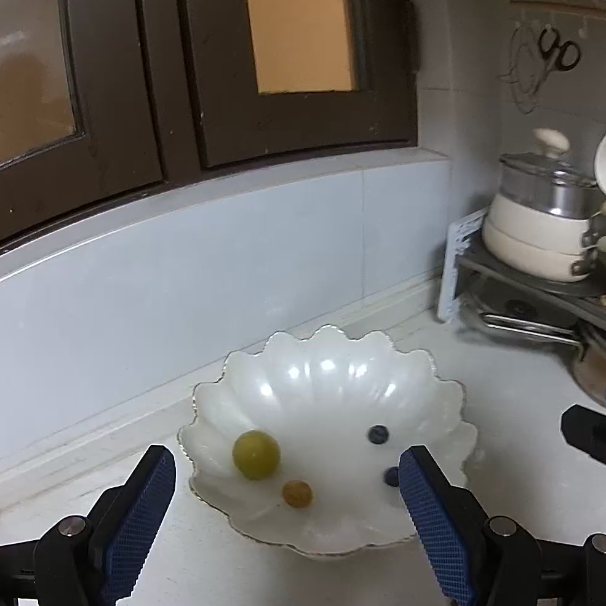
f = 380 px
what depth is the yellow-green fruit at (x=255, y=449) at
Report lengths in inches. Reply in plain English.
The camera sees the yellow-green fruit at (x=255, y=449) at a depth of 13.7 in.
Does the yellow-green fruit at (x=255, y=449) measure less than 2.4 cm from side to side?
No
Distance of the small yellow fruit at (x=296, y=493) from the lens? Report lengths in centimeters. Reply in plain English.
From where the picture was taken, the small yellow fruit at (x=296, y=493) is about 32.8 cm away.
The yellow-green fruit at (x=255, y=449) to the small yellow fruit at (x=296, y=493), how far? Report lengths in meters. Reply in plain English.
The vector from the yellow-green fruit at (x=255, y=449) to the small yellow fruit at (x=296, y=493) has a length of 0.057 m.
